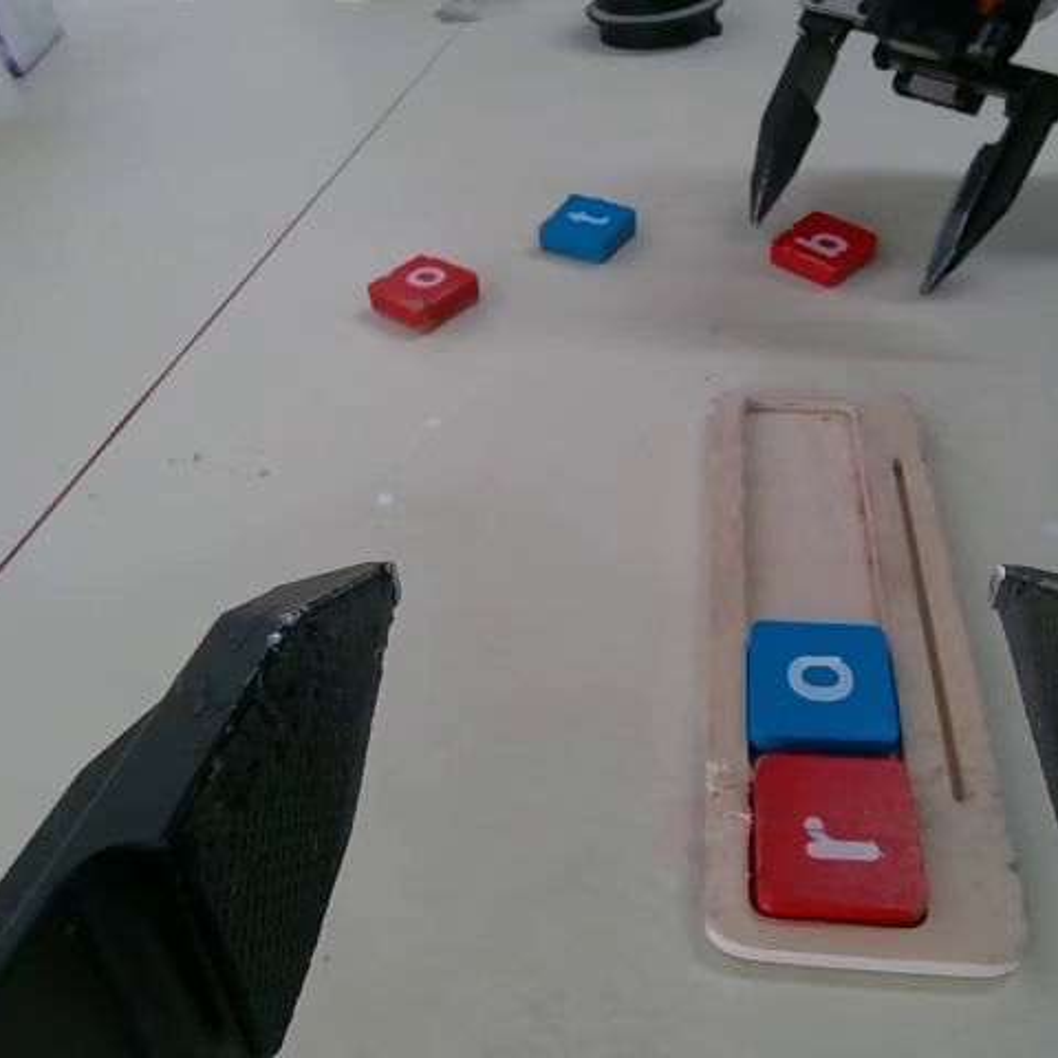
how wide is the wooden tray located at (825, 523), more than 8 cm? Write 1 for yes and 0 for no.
0
